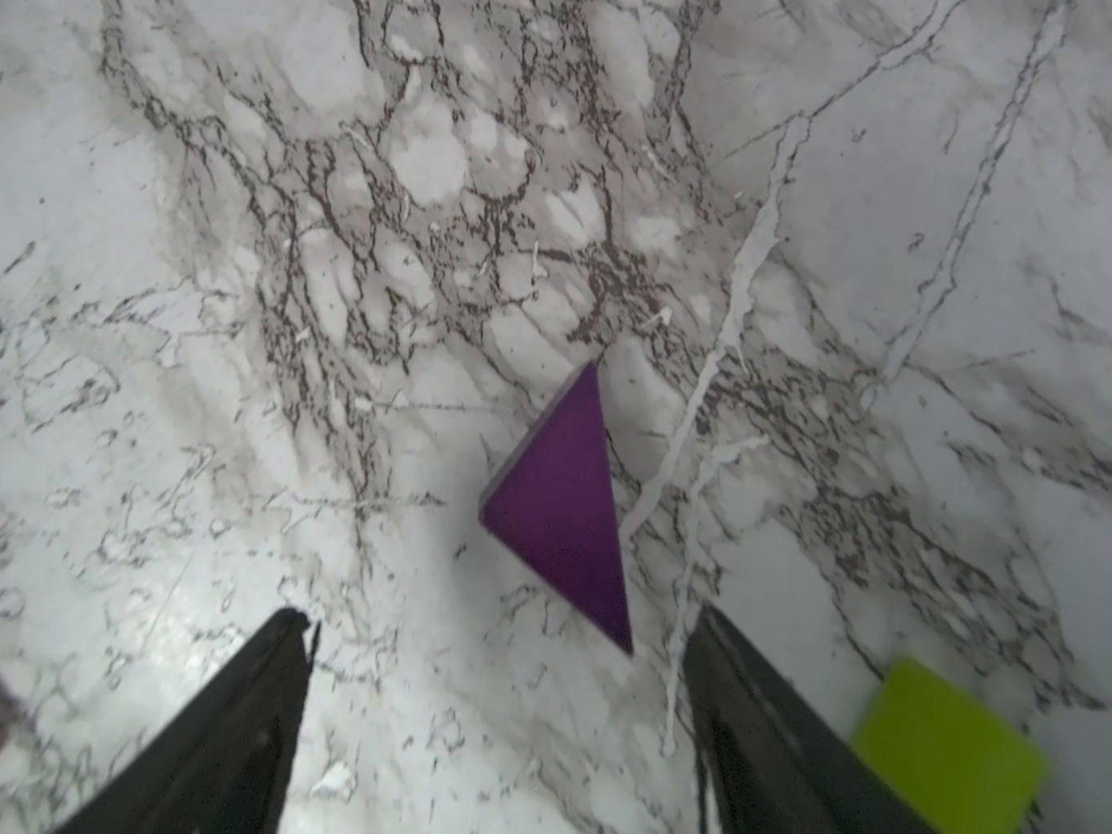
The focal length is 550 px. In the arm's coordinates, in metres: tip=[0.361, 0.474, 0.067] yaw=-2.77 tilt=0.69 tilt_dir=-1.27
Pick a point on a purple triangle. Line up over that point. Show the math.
Purple triangle: pixel (563, 515)
Where the gripper would land: (498, 598)
Offset right in the image ≈ 0.013 m
Offset up in the image ≈ 0.021 m
Image right, in the arm's axes = (cos(yaw), sin(yaw)) = (cos(-2.77), sin(-2.77)) = (-0.932, -0.363)
Image up, in the arm's axes = (-sin(yaw), cos(yaw)) = (0.363, -0.932)
Move = offset right × image right + offset up × image up = 0.013 × (-0.932, -0.363) + 0.021 × (0.363, -0.932) = (-0.004, -0.024) m
Goal = tip + move = (0.361, 0.474) + (-0.004, -0.024) = (0.357, 0.450) m
Length of the move = √((-0.004)² + (-0.024)²) = 0.024 m
Lined up before moving (within 0.02 m)? 0.024 ≥ 0.02, so no
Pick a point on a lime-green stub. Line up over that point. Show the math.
Lime-green stub: pixel (945, 749)
Where the gripper would land: (498, 598)
Offset right in the image ≈ 0.099 m
Offset up in the image ≈ -0.027 m
Image right, in the arm's axes = (cos(yaw), sin(yaw)) = (cos(-2.77), sin(-2.77)) = (-0.932, -0.363)
Image up, in the arm's axes = (-sin(yaw), cos(yaw)) = (0.363, -0.932)
Move = offset right × image right + offset up × image up = 0.099 × (-0.932, -0.363) + (-0.027) × (0.363, -0.932) = (-0.102, -0.011) m
Goal = tip + move = (0.361, 0.474) + (-0.102, -0.011) = (0.259, 0.463) m
Length of the move = √((-0.102)² + (-0.011)²) = 0.103 m
Lined up before moving (within 0.02 m)? 0.103 ≥ 0.02, so no
